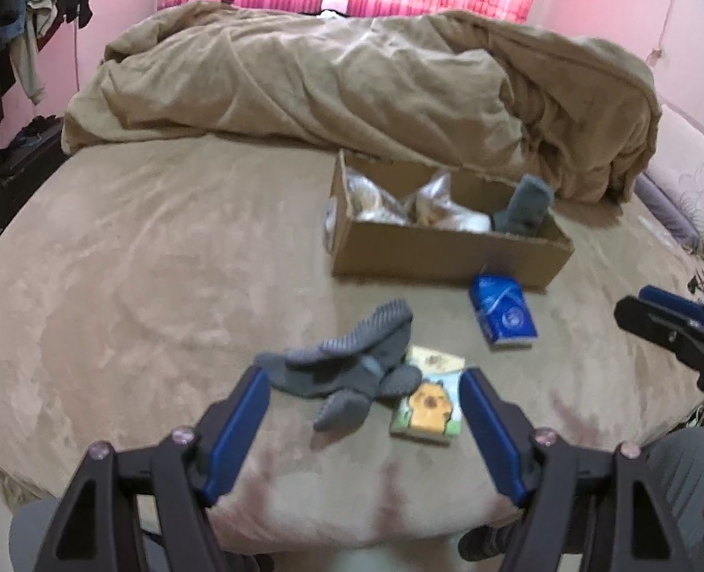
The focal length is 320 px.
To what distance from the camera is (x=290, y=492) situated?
0.171 metres

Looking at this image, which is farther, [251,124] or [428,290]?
[251,124]

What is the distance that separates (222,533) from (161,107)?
56.4 cm

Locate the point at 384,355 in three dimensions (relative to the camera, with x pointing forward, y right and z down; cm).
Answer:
(21.8, 2.2, 4.8)

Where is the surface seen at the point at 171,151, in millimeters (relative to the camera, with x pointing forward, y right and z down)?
(404, -281, -209)

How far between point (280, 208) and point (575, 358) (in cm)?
36.4

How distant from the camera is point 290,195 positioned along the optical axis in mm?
362

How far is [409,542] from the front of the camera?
17.3 cm

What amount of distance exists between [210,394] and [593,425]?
349 millimetres

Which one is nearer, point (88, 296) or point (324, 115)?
point (88, 296)

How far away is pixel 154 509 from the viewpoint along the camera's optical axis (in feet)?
0.459

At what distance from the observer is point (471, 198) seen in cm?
36.3

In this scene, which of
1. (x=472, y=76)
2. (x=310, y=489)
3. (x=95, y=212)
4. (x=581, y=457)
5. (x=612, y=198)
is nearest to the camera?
(x=581, y=457)

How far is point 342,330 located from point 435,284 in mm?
108

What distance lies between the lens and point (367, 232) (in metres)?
0.244

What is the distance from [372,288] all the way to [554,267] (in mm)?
205

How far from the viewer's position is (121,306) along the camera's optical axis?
221 mm

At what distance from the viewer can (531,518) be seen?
4.6 cm

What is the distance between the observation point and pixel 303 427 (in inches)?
7.76

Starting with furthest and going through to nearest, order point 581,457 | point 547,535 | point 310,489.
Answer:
point 310,489, point 581,457, point 547,535

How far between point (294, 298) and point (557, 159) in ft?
1.855

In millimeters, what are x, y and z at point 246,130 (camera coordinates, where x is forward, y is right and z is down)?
(435, -166, -243)

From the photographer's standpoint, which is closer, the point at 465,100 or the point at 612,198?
the point at 465,100
